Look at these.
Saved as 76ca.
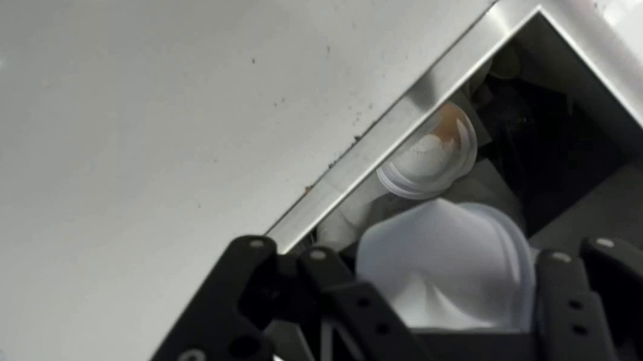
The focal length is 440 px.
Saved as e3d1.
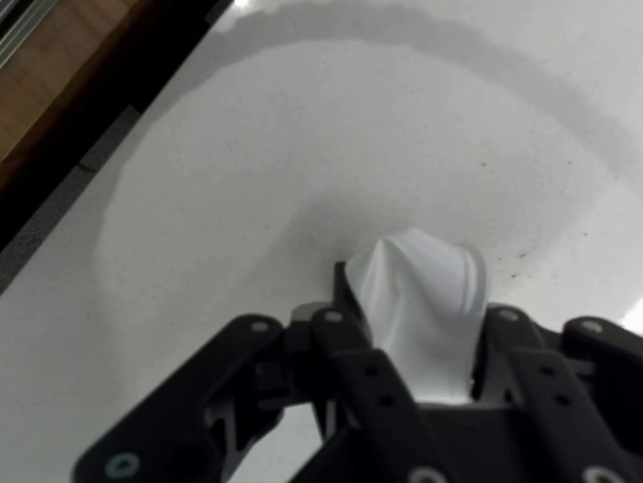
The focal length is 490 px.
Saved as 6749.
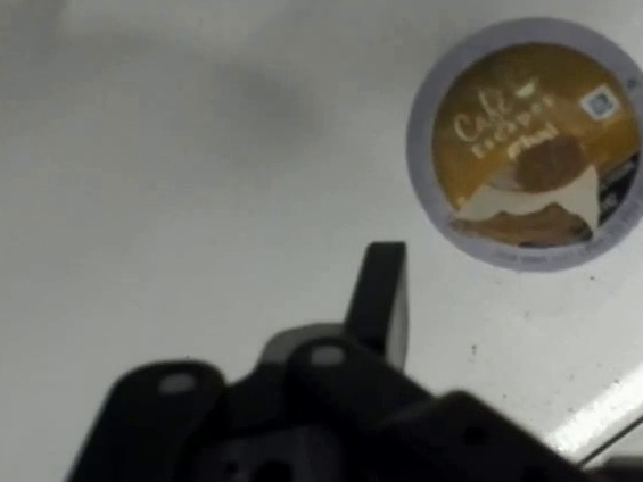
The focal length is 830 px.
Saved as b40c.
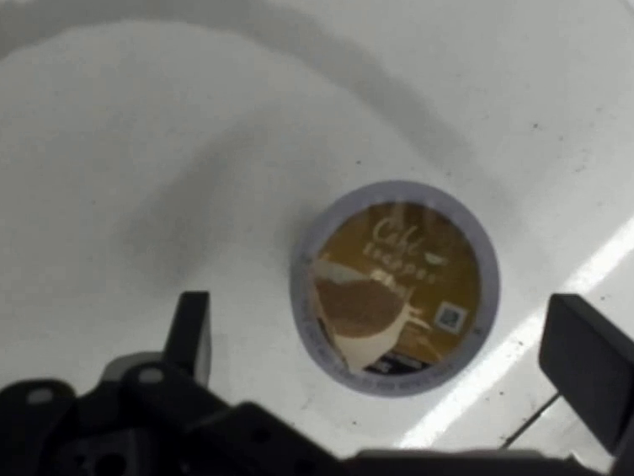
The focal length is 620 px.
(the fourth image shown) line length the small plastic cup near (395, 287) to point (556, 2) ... 4.4 inches
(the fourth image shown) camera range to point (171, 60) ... 7.0 inches
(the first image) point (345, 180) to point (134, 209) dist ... 5.0 inches
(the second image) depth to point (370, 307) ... 5.7 inches
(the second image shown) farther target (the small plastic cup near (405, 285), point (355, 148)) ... Point (355, 148)
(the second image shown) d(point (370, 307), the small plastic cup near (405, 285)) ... 0.5 inches
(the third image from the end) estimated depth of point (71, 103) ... 11.9 inches
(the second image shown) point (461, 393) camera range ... 5.5 inches
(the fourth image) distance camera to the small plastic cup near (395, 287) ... 5.9 inches
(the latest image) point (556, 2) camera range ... 7.9 inches
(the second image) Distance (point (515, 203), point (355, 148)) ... 2.3 inches
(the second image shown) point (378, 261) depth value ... 6.0 inches
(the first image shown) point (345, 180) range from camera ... 9.7 inches
